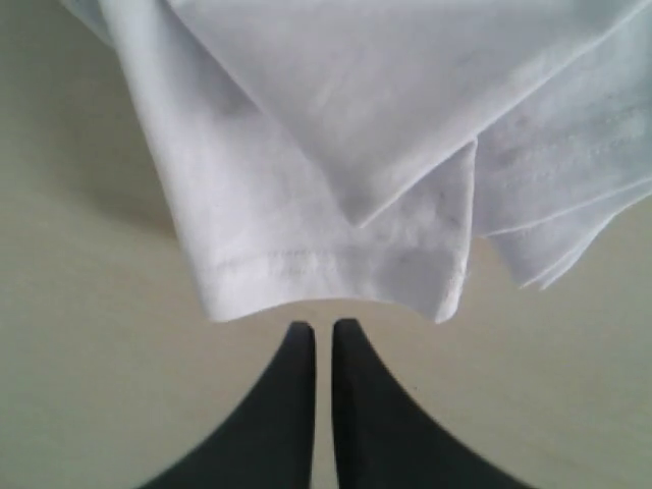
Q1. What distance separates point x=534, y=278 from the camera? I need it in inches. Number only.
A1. 7.0

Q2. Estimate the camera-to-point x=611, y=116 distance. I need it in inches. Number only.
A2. 6.2

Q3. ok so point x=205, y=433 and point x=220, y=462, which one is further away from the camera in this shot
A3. point x=205, y=433

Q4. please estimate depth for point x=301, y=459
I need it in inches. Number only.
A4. 2.7

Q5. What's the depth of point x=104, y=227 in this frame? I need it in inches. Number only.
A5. 7.7

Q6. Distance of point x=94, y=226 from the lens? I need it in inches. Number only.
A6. 7.7

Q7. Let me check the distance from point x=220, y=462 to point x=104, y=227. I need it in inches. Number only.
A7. 6.0

